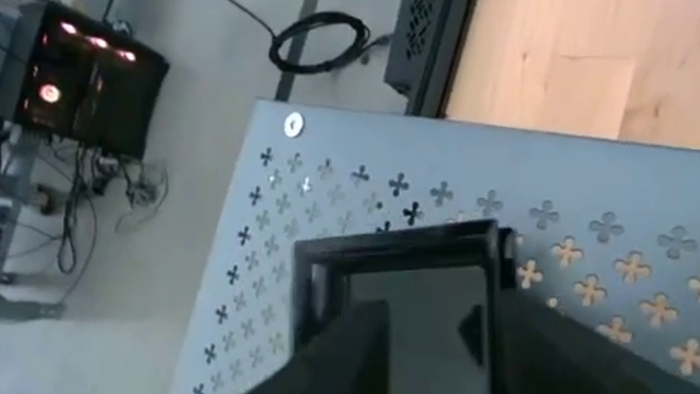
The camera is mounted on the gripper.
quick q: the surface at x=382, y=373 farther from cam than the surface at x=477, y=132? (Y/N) N
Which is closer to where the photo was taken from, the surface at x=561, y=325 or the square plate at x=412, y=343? surface at x=561, y=325
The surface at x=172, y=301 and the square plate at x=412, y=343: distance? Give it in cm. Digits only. 182.5
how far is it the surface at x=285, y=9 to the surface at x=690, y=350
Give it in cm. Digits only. 190.4
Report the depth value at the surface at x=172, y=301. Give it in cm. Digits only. 179.7
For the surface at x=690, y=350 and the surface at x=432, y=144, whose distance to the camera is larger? surface at x=432, y=144
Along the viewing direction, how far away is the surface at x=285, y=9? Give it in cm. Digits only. 183.7
